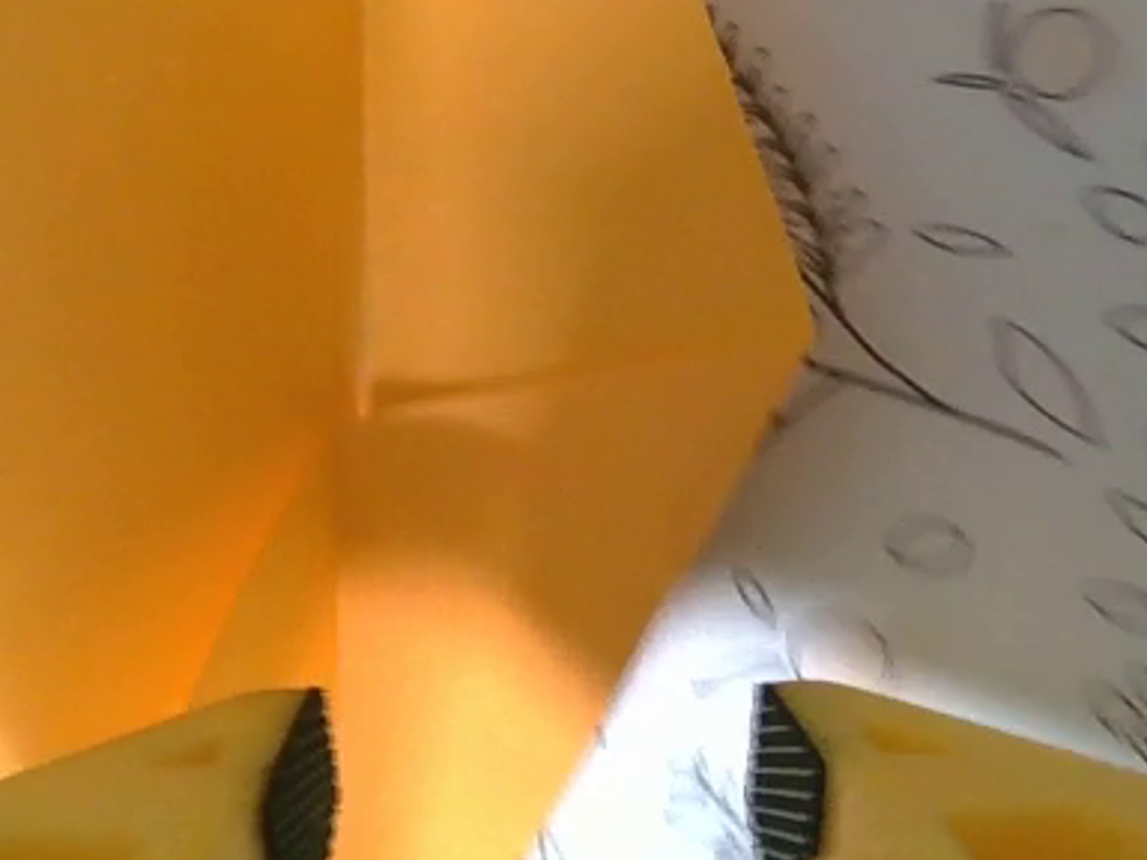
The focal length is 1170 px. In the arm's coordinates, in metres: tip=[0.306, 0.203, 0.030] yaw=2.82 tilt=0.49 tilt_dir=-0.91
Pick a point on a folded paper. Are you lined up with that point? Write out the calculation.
Folded paper: at (109, 117)
Spot straight below the gripper: (624, 639)
Error right in the image ≈ -0.040 m
Error up in the image ≈ 0.050 m
Image right, in the arm's axes = (cos(yaw), sin(yaw)) = (cos(2.82), sin(2.82)) = (-0.949, 0.316)
Image up, in the arm's axes = (-sin(yaw), cos(yaw)) = (-0.316, -0.949)
Move = error right × image right + error up × image up = -0.040 × (-0.949, 0.316) + 0.050 × (-0.316, -0.949) = (0.022, -0.060) m
Goal = tip + move = (0.306, 0.203) + (0.022, -0.060) = (0.328, 0.143) m
Distance to move = √(0.022² + (-0.060)²) = 0.064 m
Lined up (within 0.02 m)? 0.064 ≥ 0.02, so no
